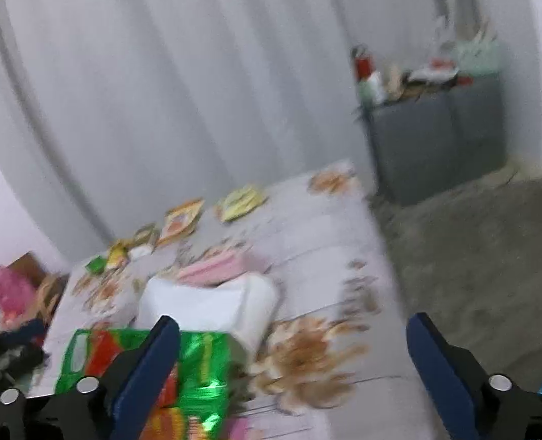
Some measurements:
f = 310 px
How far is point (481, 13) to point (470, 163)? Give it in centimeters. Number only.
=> 64.7
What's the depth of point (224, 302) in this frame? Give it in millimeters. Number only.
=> 302
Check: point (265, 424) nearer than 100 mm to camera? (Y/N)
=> N
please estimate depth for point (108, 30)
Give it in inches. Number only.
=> 34.9
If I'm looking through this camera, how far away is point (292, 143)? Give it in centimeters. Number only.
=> 113.3
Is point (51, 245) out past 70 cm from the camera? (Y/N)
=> Y
